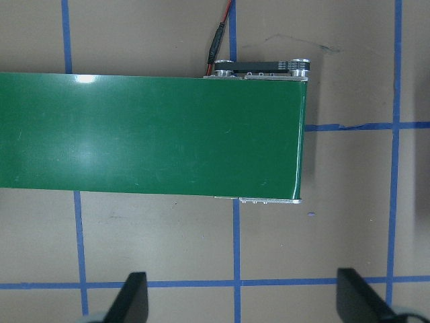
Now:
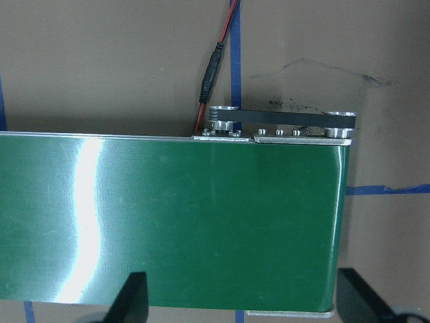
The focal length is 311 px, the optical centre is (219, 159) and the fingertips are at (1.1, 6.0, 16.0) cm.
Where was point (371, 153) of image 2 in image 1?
[329, 100]
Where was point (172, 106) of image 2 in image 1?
[188, 65]
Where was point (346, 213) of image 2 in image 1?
[312, 144]
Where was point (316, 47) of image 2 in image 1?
[287, 26]
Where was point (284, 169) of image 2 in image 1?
[263, 97]
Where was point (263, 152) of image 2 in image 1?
[249, 85]
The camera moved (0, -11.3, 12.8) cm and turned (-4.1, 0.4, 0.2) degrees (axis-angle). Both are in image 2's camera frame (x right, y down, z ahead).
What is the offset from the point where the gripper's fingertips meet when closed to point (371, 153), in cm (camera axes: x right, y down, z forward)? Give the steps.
In image 1: (329, 100)
Lens distortion: small
With the camera's turn undone = (329, 100) rotated by (4.1, -0.4, -0.2) degrees = (328, 76)
Shift in y = 76 − 153 = -77 px
Pixels from centre = 76 − 159 = -83 px
Depth = (focal length × move down − pixels from centre × move ahead) ÷ shift = (311 × (-11.3) − (-83) × 12.8) ÷ (-77) = (-3514.3 − (-1062.4)) ÷ (-77) = -2451.9 ÷ (-77) = 31.8 cm
Right of the camera = (x − centre x) × depth ÷ focal length = (371 − 219) × 31.8 ÷ 311 = 15.5 cm
Down from the camera = (y − centre y) × depth ÷ focal length = (153 − 159) × 31.8 ÷ 311 = -0.6 cm
Offset = (right, down, depth) − fingertips = (15.5, -0.6, 31.8) − (1.1, 6.0, 16.0) = (14.4, -6.6, 15.8) cm
If I closed now, would that point be between the fingertips? no
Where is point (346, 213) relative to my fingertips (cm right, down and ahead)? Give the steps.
In image 1: (312, 144)
Lens distortion: small
With the camera's turn undone = (312, 144) rotated by (4.1, -0.4, -0.2) degrees = (310, 121)
Shift in y = 121 − 213 = -92 px
Pixels from centre = 121 − 159 = -38 px
Depth = (focal length × move down − pixels from centre × move ahead) ÷ shift = (311 × (-11.3) − (-38) × 12.8) ÷ (-92) = (-3514.3 − (-486.4)) ÷ (-92) = -3027.9 ÷ (-92) = 32.9 cm
Right of the camera = (x − centre x) × depth ÷ focal length = (346 − 219) × 32.9 ÷ 311 = 13.4 cm
Down from the camera = (y − centre y) × depth ÷ focal length = (213 − 159) × 32.9 ÷ 311 = 5.7 cm
Offset = (right, down, depth) − fingertips = (13.4, 5.7, 32.9) − (1.1, 6.0, 16.0) = (12.3, -0.3, 16.9) cm
If I closed now, would that point be between the fingertips? no
